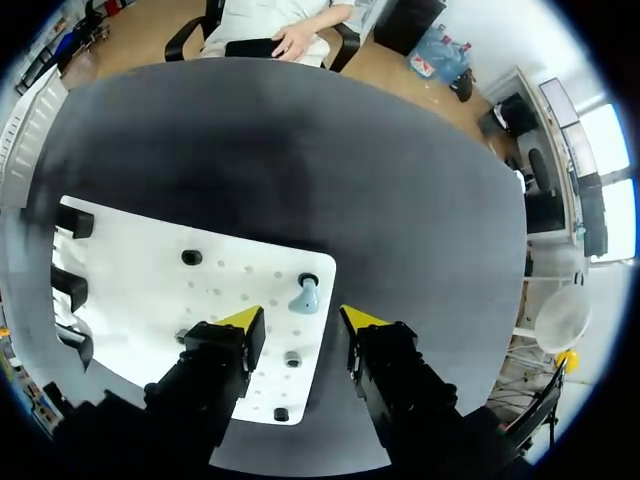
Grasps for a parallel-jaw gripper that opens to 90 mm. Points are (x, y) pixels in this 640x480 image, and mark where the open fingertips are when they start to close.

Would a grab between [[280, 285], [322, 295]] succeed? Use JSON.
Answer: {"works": true}

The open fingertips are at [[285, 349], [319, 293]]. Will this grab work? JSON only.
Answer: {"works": false, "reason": "finger_hits_object"}

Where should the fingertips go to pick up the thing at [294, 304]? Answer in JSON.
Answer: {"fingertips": [[274, 280], [328, 297]]}

